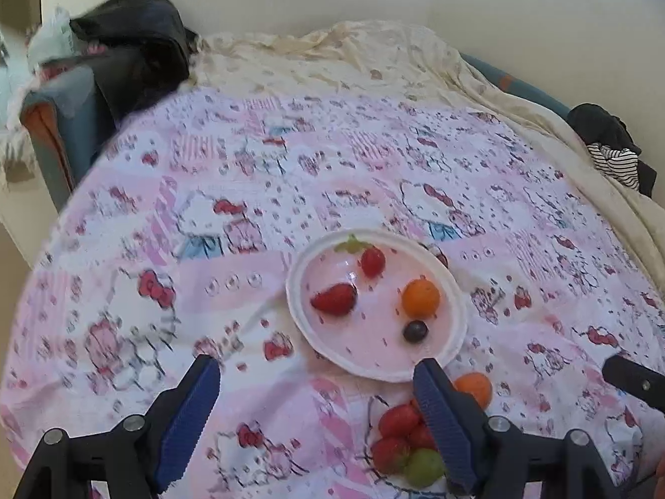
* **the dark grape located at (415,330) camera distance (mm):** 303
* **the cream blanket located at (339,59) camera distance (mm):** 1086
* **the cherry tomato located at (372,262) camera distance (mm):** 351
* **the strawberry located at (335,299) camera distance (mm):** 307
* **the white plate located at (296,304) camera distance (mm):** 296
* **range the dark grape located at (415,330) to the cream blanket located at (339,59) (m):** 1.277
